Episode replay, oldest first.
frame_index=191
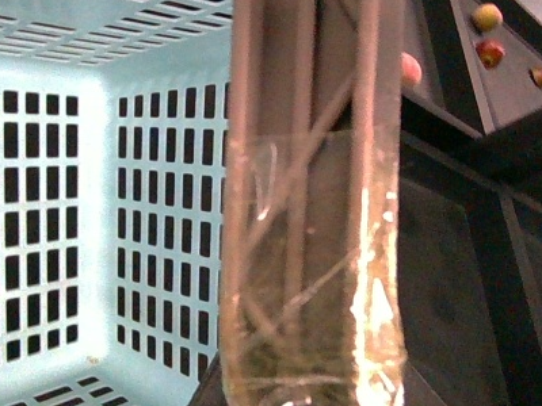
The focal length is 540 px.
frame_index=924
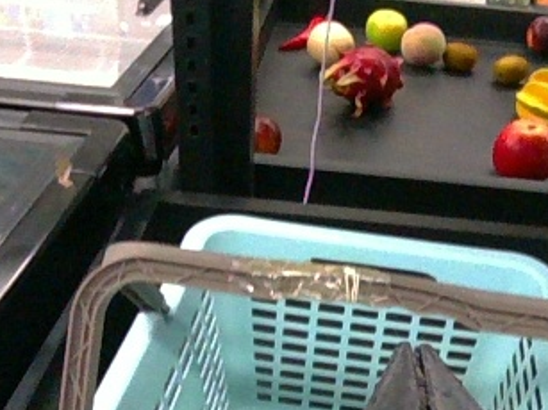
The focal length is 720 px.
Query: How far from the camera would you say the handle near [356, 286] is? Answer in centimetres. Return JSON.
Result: {"estimate_cm": 31.9}
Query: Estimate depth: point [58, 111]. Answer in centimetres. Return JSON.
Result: {"estimate_cm": 81.8}
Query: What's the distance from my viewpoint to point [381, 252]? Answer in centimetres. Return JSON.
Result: {"estimate_cm": 55.6}
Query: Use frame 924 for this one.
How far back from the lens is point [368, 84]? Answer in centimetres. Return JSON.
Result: {"estimate_cm": 115.8}
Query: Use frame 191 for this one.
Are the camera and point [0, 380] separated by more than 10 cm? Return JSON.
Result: {"estimate": true}
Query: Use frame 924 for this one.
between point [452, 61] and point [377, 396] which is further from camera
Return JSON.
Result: {"estimate": "point [452, 61]"}
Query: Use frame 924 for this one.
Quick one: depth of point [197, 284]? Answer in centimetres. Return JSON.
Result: {"estimate_cm": 34.0}
